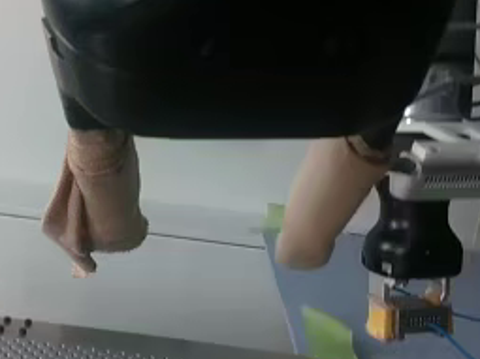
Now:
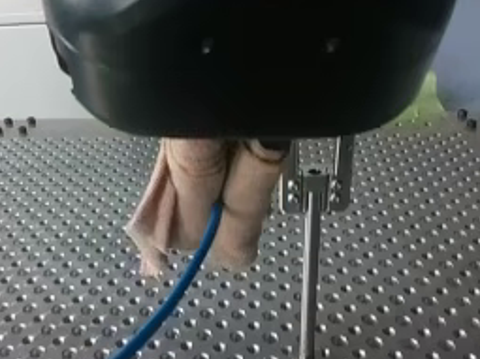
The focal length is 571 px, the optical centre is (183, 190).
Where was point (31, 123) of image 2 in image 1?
[27, 324]
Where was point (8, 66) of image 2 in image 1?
out of view
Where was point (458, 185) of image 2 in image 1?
out of view
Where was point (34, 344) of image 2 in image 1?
out of view
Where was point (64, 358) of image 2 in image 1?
out of view
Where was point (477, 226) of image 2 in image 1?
out of view
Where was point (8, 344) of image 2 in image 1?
out of view
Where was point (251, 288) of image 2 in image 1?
out of view
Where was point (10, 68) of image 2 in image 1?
out of view
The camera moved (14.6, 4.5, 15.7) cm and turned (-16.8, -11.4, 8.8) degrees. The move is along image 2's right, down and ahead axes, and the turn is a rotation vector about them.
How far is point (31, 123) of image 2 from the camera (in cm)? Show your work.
Same point in image 1: (27, 324)
Lens distortion: small
With the camera's turn undone = (27, 324) rotated by (16.8, 11.4, -8.8) degrees = (156, 165)
Parallax in x = 156 - 31 = 125 px
Pixels from centre = 156 - 183 = -27 px
Depth = (focal length * move right - pixels from centre * move ahead) / parallax = (571 * 14.6 - (-27) * 15.7) / 125 = (8336.6 - (-423.9)) / 125 = 8760.5 / 125 = 70.1 cm
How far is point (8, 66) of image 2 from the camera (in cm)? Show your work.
Same point in image 1: out of view, so can't triangulate
Estimated depth: about 114.4 cm
